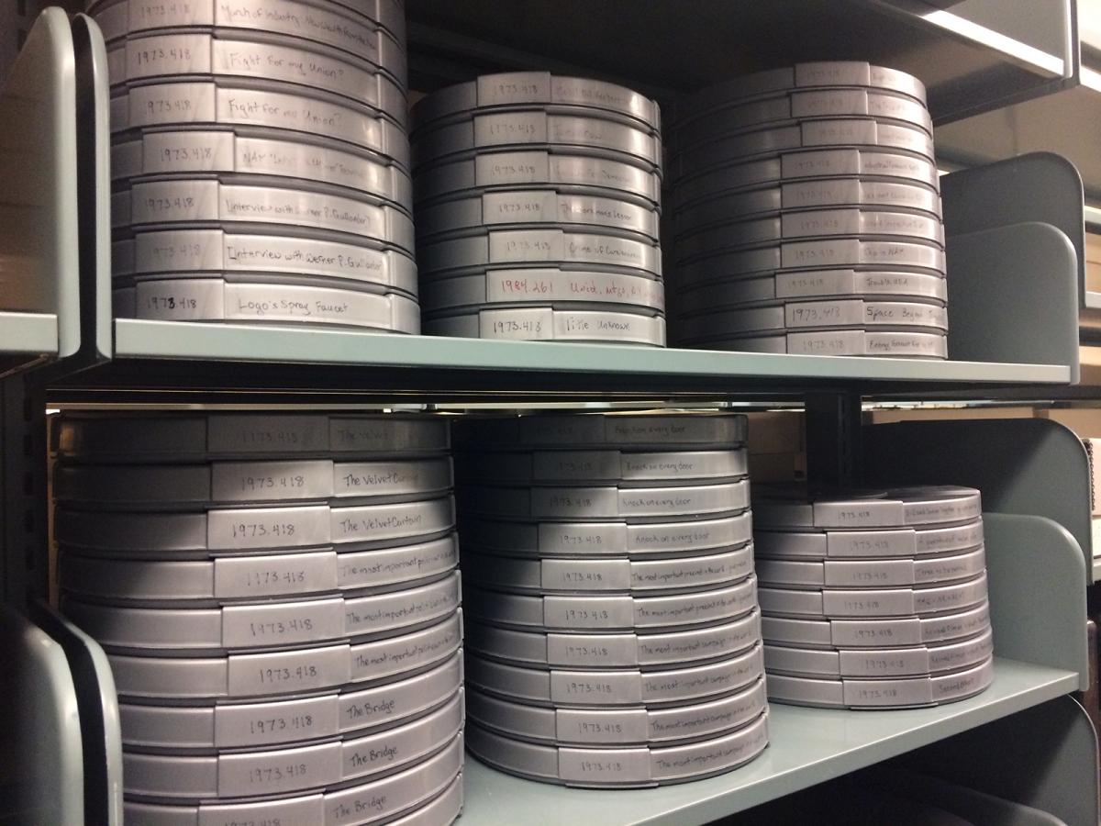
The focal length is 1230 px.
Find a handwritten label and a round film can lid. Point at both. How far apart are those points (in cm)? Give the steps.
Handwritten label: at (282, 622), depth ≈ 81.7 cm
Round film can lid: at (257, 573), depth ≈ 81.4 cm
Difference in the image plane ≈ 3.7 cm
Depth difference = 81.7 - 81.4 = 0.3 cm
Straight-line distance = sqrt(difference in the image plane^2 + depth difference^2) = sqrt(3.7^2 + 0.3^2) = 3.7 cm
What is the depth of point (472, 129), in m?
0.964
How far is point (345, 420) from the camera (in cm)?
84.8
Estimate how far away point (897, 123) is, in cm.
116.3
